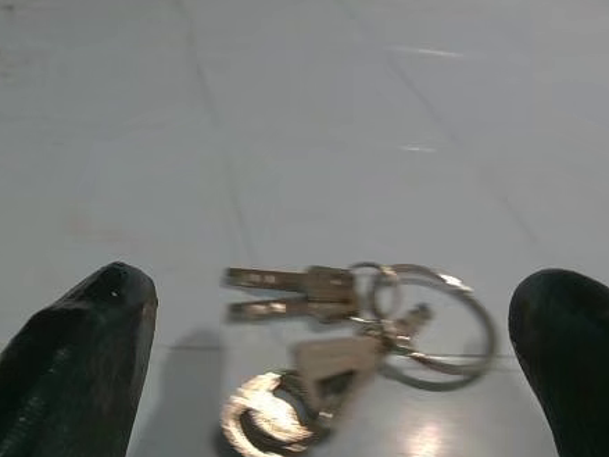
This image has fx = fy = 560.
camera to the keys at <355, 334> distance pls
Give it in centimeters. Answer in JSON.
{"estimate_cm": 16.1}
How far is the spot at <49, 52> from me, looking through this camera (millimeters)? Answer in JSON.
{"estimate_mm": 261}
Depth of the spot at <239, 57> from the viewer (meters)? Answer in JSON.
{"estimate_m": 0.290}
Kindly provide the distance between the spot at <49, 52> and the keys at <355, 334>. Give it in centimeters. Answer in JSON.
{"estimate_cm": 19.9}
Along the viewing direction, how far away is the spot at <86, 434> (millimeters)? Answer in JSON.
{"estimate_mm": 69}
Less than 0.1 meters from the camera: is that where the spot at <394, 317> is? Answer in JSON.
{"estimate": false}
